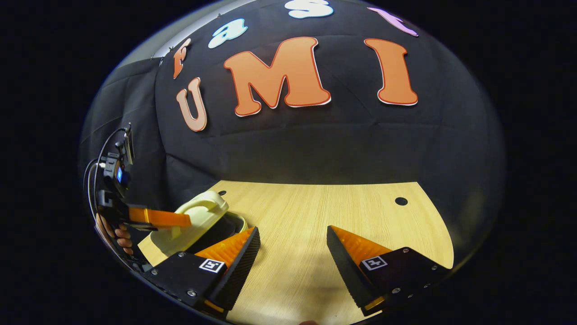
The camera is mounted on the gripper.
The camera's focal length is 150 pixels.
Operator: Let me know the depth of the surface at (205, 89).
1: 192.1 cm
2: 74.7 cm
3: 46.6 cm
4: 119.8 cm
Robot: 3
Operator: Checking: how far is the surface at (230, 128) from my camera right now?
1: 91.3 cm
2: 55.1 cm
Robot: 2
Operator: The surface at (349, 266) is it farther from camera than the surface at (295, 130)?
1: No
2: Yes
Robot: 1
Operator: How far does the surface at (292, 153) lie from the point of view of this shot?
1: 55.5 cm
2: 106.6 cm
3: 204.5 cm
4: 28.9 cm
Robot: 1
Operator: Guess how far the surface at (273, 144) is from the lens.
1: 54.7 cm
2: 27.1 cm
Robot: 1
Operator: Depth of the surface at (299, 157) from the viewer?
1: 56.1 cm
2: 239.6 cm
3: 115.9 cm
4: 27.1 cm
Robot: 1
